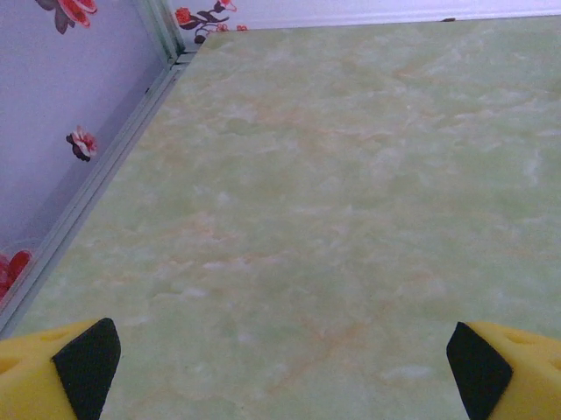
Tell me the distance from the camera to the surface at (428,71). (Unit: mm) -> Its depth is about 385 millimetres.
Give me the depth of the surface at (269,26). (Unit: mm) -> Estimated at 502 millimetres.
How far does the surface at (422,240) lie from the point of view of this shot? (Unit: mm) -> Approximately 263 millimetres.
Estimate the distance from the camera to the surface at (166,192). (Unit: mm) -> Roughly 338 millimetres from the viewpoint.
am i right that the surface at (465,388) is further from camera than the surface at (316,289)
(Y/N) -> N.
Check whether the distance from the camera to the surface at (387,276) exceeds 400 millimetres. (Y/N) -> N.
what is distance between the surface at (422,240) and the surface at (465,388)
(Unit: mm) -> It's about 189 millimetres.
Q: distance between the surface at (316,289) and the surface at (269,26)? (Unit: mm) -> About 413 millimetres.
